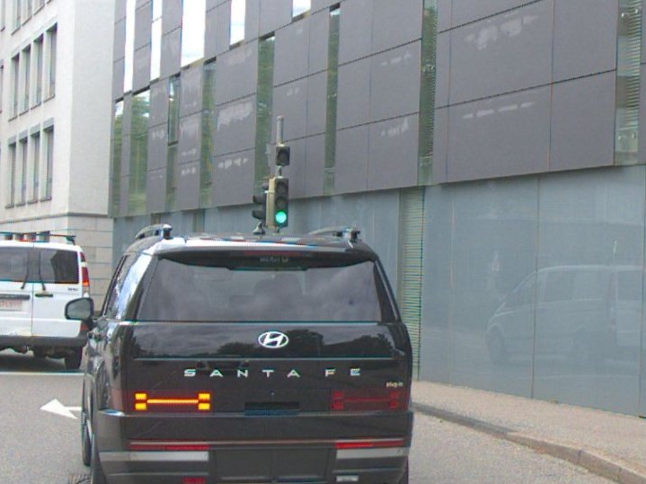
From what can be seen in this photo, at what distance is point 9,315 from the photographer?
21.5 metres

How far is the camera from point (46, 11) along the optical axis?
52995 mm

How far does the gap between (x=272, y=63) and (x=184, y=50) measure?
6324 millimetres

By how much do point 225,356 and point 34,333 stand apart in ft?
47.6

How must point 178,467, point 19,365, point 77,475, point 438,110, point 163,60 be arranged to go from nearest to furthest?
point 178,467
point 77,475
point 438,110
point 19,365
point 163,60

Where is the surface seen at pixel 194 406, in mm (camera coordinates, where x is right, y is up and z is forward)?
(-670, -815, 7564)

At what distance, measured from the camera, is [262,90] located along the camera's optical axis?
96.9ft

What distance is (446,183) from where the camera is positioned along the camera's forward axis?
843 inches

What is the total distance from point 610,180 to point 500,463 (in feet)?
20.3

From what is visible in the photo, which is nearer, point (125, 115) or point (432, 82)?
point (432, 82)

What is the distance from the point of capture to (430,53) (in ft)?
72.6

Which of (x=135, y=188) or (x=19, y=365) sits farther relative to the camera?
(x=135, y=188)

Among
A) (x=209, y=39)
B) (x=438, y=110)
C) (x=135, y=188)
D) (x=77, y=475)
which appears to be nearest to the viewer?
(x=77, y=475)

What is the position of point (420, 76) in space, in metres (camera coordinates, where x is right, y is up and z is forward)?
(1.49, 2.40, 22.08)

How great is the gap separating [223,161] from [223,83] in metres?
1.63

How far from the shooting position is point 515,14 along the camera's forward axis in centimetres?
1940

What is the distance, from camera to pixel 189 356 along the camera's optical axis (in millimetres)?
7583

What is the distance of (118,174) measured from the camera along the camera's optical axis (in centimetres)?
4163

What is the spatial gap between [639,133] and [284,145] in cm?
1128

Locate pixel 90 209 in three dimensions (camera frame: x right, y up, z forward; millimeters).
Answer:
(-7660, 1027, 48049)

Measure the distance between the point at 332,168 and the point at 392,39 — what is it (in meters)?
3.29

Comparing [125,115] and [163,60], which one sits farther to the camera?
[125,115]

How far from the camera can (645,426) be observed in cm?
1506
